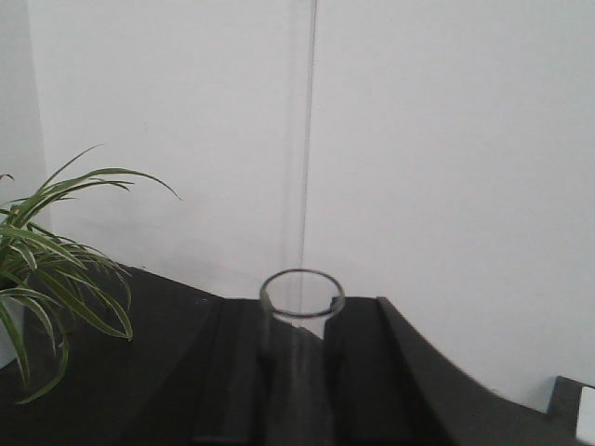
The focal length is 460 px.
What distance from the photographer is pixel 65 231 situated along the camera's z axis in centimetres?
120.3

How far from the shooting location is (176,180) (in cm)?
95.9

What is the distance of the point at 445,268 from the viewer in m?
0.713

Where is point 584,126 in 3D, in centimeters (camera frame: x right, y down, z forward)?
(36.7, -10.6, 58.0)

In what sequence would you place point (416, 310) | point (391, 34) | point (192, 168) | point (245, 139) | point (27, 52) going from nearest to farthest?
point (391, 34) < point (416, 310) < point (245, 139) < point (192, 168) < point (27, 52)

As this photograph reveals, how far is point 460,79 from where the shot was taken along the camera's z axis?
0.639 meters

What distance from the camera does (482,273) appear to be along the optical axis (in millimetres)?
686

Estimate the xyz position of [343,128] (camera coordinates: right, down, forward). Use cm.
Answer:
(8.0, -13.2, 74.2)

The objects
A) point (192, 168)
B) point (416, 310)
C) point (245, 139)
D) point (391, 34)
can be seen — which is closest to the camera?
point (391, 34)

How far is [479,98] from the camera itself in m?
0.633

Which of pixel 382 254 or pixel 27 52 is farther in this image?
pixel 27 52

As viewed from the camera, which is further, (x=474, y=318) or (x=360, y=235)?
(x=360, y=235)

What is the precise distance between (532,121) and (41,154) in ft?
3.618

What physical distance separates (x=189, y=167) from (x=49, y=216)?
523 millimetres

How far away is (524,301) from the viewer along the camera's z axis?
26.21 inches

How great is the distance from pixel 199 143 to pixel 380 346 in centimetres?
84.4

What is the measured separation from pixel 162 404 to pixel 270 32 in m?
0.764

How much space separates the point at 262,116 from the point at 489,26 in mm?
383

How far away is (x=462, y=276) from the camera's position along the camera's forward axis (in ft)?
2.304

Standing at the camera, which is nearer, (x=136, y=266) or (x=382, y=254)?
(x=382, y=254)

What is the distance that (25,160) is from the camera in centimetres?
113.3

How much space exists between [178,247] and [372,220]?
18.05 inches

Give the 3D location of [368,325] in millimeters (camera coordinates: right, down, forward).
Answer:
(17, 27, 105)
